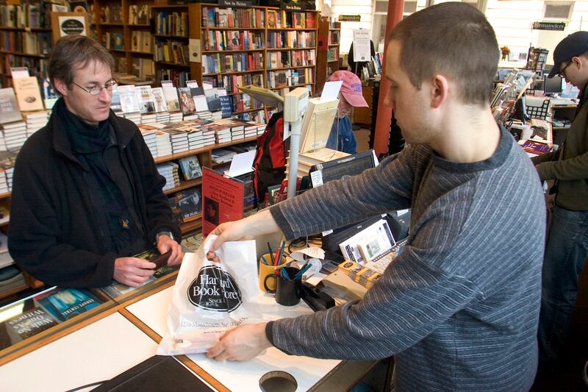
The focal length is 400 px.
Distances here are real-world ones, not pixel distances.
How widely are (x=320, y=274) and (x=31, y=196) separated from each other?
1069 mm

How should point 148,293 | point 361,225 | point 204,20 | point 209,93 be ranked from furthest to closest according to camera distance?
point 204,20, point 209,93, point 361,225, point 148,293

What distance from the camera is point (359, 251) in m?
1.53

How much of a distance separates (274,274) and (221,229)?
23cm

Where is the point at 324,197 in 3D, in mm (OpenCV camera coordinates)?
(93, 4, 1232)

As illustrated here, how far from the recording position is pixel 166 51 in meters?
5.47

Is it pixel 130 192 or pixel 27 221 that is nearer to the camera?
pixel 27 221

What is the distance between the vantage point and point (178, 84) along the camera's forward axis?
5.43 m

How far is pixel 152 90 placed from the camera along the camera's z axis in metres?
3.55

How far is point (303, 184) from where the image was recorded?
1.59 meters

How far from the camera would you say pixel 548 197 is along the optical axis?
358 centimetres

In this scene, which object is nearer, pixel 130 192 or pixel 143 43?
pixel 130 192

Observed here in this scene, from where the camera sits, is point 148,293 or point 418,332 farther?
point 148,293

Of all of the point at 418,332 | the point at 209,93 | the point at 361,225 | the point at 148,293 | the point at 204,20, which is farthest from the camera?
the point at 204,20

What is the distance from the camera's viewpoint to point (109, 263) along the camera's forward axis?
1396 mm

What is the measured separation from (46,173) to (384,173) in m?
1.21

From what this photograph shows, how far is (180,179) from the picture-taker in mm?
3711

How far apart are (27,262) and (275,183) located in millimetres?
1408

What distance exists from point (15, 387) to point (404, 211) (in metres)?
1.45

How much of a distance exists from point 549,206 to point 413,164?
250 cm

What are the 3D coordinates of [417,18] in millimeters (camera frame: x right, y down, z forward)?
(238, -342, 774)

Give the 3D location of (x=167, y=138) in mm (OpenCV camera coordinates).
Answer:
(-1045, -475, 3340)

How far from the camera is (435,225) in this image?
766 millimetres
